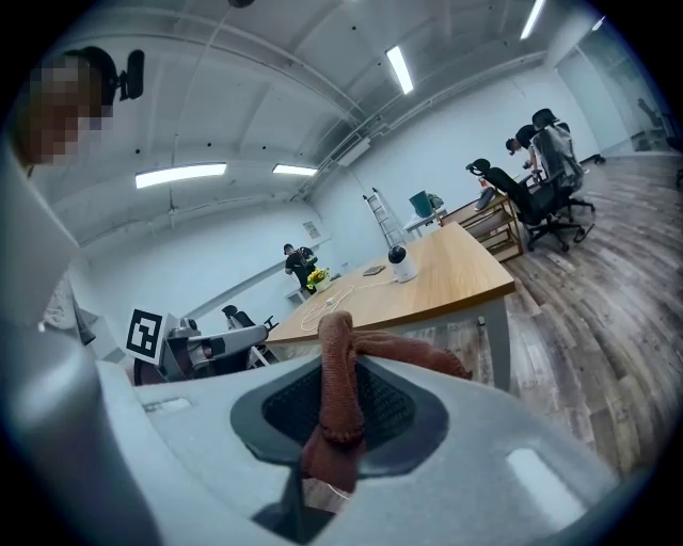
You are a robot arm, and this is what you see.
excess range of the spot at pixel (267, 312) relative to the spot at pixel (423, 314)	2.72 meters.
the spot at pixel (316, 296) distance from viewpoint	1.20 meters.
the spot at pixel (424, 227) depth	3.80 meters.
the spot at pixel (487, 205) distance from lens	1.07 meters.
distant one of the spot at pixel (236, 205), the spot at pixel (205, 286)	The spot at pixel (236, 205).
point-to-point distance the spot at pixel (487, 205)–the spot at pixel (267, 312)	3.67 meters.
direct distance the spot at pixel (205, 286)–the spot at pixel (423, 314)	3.26 meters.
